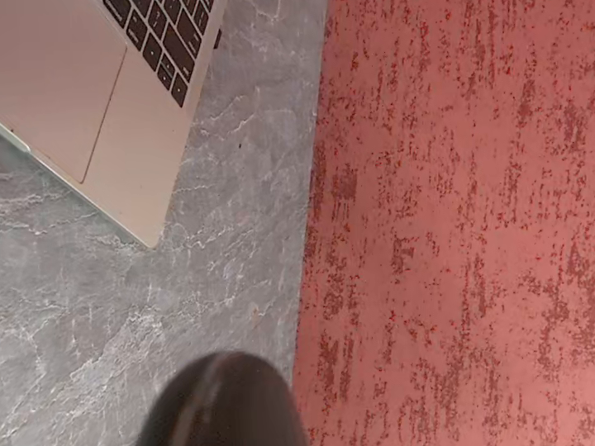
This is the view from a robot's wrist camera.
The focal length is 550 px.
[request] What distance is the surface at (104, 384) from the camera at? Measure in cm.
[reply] 33.2 cm from the camera.
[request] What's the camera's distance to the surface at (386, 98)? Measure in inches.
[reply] 28.0 in or so.
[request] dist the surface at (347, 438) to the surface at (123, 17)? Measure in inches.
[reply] Approximately 22.6 in.
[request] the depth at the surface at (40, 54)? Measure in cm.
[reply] Approximately 25.1 cm.
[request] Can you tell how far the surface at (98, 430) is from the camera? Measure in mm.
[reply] About 328 mm.
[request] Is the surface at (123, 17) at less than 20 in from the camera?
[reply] yes
